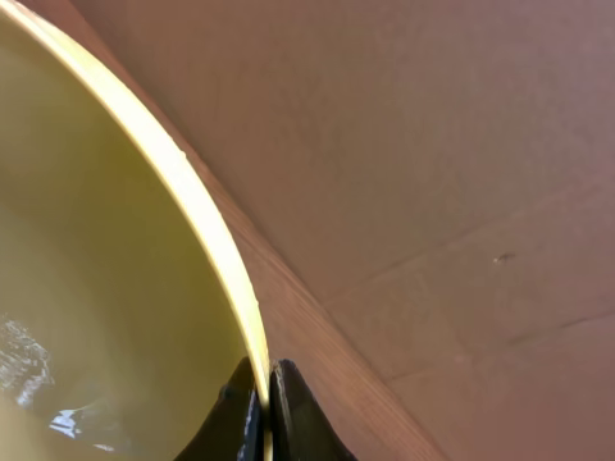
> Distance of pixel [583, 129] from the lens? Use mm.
385 millimetres
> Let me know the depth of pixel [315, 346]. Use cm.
53.9 centimetres
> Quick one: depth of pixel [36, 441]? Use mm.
127 millimetres
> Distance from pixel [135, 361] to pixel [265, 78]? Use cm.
42.7 centimetres
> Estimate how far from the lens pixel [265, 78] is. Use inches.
18.8 inches
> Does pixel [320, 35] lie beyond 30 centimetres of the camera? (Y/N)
Y
